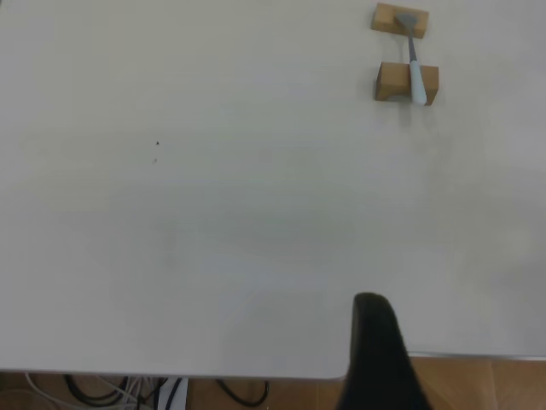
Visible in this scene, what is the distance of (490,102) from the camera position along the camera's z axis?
1.917ft

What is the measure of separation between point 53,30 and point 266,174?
0.323 m

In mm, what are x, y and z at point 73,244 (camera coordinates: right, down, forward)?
(-201, 33, 517)

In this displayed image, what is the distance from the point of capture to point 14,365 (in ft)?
1.540

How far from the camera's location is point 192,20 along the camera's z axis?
2.088 feet

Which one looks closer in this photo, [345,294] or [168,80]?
[345,294]

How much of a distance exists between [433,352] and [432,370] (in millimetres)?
1026

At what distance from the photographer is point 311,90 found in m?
0.593

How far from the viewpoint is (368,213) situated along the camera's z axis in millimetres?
529

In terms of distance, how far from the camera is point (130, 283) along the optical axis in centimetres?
50.0

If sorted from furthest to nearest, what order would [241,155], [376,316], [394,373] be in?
[241,155], [376,316], [394,373]

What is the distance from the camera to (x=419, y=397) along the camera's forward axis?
0.083 metres

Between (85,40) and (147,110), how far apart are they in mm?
129

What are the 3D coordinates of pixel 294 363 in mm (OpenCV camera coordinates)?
(14, 136, 469)

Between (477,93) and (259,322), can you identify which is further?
(477,93)

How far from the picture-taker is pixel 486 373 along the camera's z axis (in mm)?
1410

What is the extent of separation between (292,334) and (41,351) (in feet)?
0.741
